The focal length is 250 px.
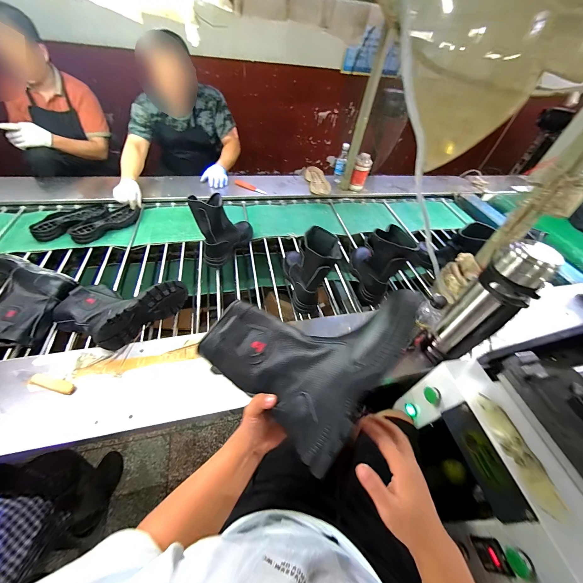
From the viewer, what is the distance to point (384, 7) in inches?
10.29

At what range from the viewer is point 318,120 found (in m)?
2.47

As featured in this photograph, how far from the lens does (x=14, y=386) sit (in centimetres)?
63.4

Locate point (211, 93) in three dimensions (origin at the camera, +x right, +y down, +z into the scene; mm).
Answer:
(-421, -1041, 1335)

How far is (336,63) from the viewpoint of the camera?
2.17m

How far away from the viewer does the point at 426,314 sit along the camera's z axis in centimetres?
69.4

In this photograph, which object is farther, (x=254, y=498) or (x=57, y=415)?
(x=57, y=415)

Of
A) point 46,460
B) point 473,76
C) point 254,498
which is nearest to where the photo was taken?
point 473,76

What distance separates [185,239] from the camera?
1093 millimetres

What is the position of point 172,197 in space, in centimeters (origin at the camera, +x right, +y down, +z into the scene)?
(-60.6, -47.9, 129.5)

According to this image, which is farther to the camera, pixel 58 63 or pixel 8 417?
pixel 58 63

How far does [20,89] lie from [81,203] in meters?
0.63

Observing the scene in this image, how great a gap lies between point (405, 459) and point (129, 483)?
4.103ft

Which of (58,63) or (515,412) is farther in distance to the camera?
(58,63)

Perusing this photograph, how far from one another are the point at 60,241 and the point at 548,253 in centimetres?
158.0

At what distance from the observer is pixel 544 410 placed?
0.53 meters

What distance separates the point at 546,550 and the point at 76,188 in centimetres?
198.3

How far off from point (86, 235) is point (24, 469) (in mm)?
791

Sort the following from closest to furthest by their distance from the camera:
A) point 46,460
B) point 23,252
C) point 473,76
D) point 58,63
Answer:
point 473,76
point 46,460
point 23,252
point 58,63

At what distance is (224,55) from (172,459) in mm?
2715

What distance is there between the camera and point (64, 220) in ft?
3.44

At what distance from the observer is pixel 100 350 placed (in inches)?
27.75

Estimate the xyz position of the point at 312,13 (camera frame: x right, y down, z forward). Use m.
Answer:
(0.079, -1.068, 0.973)
